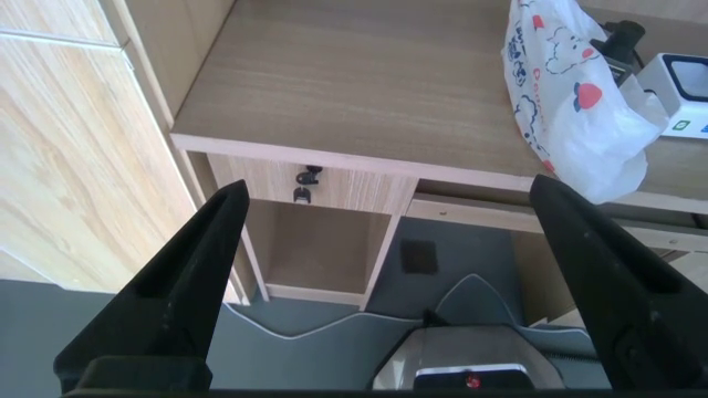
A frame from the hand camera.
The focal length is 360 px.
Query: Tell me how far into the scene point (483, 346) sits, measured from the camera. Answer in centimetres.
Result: About 85.3 centimetres.
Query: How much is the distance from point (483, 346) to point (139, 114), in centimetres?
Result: 82.9 centimetres
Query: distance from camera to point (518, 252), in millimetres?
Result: The depth is 1176 millimetres.
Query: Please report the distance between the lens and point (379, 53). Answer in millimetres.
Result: I'd say 571 millimetres.
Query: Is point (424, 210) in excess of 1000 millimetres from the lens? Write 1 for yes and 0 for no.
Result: 0
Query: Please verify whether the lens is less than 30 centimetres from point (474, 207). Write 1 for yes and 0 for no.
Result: 0
